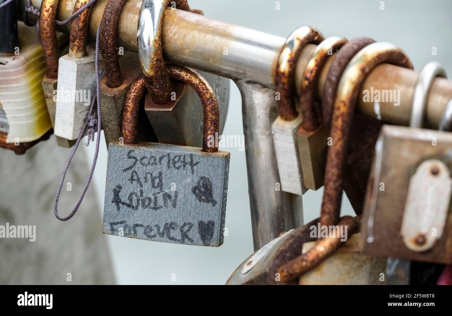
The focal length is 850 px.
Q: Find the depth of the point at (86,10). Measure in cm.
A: around 27.6 centimetres
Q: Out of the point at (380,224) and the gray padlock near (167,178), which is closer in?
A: the point at (380,224)
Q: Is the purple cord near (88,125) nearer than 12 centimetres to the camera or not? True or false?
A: false
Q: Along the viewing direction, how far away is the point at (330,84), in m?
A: around 0.233 metres
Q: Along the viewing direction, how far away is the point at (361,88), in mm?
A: around 233 millimetres
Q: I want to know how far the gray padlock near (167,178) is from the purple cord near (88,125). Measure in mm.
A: around 35 millimetres
